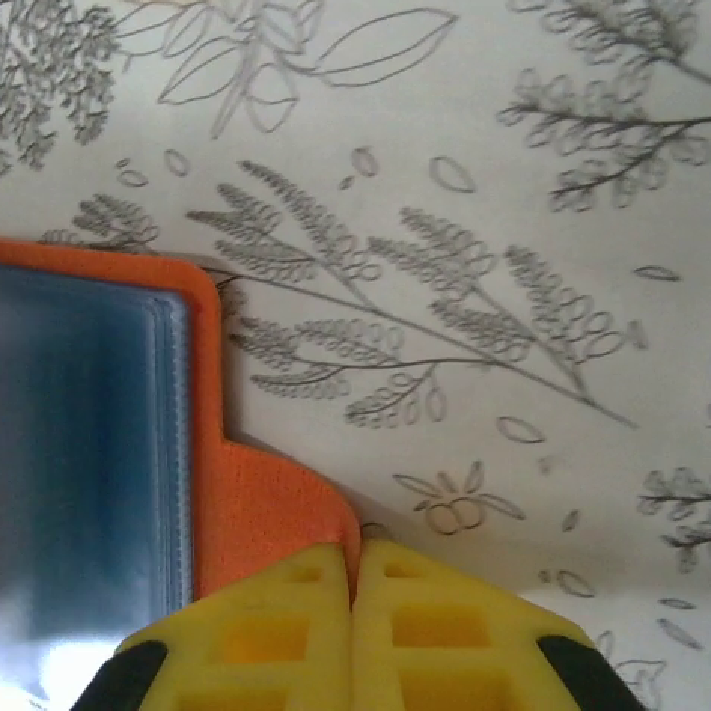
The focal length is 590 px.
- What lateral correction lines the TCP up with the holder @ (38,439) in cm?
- Left: 5.9 cm.
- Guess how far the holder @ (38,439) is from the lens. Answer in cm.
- 11.1 cm.
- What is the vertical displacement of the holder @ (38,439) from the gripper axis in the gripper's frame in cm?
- Up: 0.9 cm.
